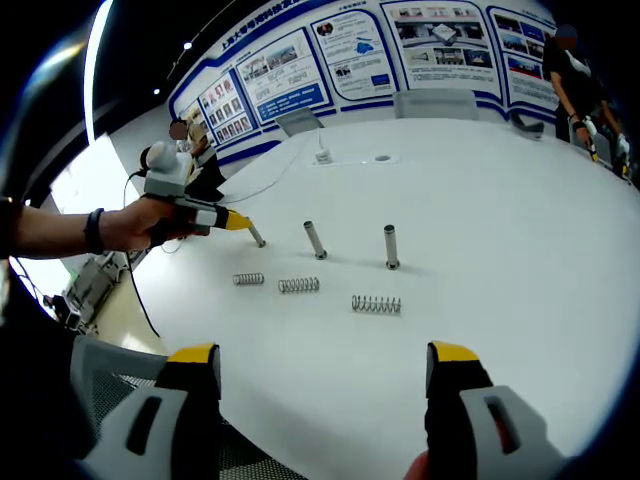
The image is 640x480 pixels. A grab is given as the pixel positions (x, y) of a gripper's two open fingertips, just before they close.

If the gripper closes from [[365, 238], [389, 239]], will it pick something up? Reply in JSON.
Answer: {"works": false, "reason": "finger_hits_object"}

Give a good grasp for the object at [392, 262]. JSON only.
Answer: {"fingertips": [[368, 251], [415, 249]]}

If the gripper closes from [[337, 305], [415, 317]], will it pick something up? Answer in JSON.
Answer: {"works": false, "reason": "slips"}

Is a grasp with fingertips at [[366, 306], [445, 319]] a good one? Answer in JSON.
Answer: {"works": false, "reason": "finger_hits_object"}

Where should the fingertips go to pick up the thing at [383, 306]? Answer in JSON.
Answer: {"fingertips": [[338, 301], [416, 308]]}

